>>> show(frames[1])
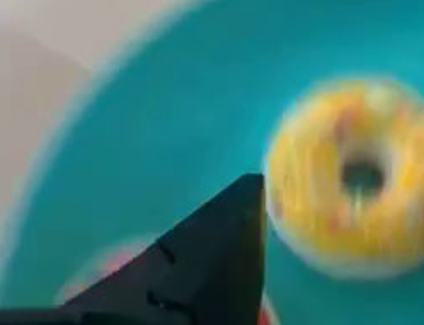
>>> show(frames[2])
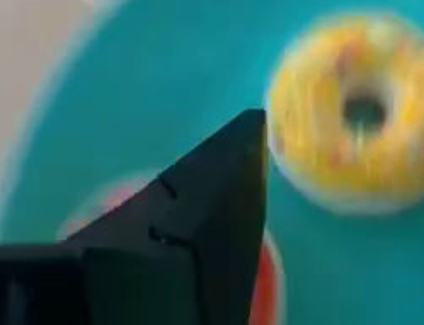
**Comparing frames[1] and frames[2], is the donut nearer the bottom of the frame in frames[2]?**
no

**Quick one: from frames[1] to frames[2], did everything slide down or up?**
up

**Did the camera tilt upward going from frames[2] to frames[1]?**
yes

